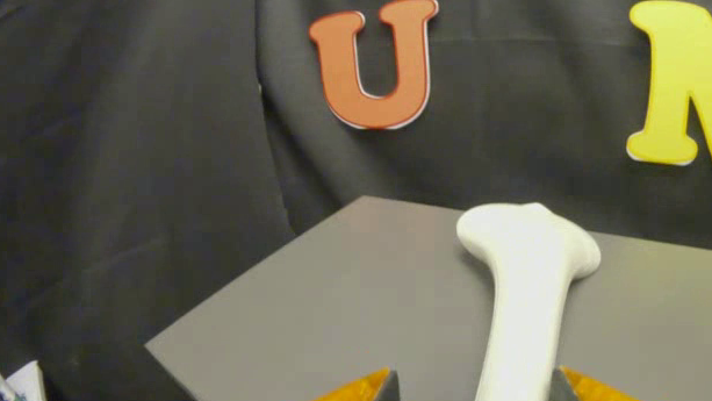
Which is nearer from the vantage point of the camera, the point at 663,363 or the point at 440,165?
the point at 663,363

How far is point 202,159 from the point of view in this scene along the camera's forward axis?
74.3cm

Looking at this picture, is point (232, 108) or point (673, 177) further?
point (232, 108)

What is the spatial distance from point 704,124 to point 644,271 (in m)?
0.390

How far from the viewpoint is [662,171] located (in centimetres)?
44.4

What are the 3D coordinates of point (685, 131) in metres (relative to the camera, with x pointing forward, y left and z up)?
(0.395, -0.482, 0.140)

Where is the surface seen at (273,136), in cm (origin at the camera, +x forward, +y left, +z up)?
(84.2, 19.8, 16.7)

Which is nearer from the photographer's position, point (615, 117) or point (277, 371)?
point (277, 371)

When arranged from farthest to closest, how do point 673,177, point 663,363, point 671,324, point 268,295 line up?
point 673,177 > point 268,295 > point 671,324 > point 663,363

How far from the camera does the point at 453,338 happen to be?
201 mm

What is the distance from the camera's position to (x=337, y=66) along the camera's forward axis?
70.3 cm

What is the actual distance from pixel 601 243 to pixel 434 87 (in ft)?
1.492

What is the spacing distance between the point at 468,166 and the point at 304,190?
383 millimetres

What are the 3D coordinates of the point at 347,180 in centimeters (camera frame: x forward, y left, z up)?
(78.4, 1.8, 4.7)

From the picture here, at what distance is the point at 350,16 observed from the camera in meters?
0.641

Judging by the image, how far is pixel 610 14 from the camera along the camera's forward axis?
399 millimetres

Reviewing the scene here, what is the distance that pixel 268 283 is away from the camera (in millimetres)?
299

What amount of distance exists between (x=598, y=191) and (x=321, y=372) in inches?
21.79

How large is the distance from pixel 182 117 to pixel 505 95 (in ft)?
2.024

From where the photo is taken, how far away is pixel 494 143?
0.604m

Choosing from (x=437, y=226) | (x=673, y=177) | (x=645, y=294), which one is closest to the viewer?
(x=645, y=294)

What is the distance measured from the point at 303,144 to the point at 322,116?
7.6 centimetres

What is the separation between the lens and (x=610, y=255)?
0.247 metres
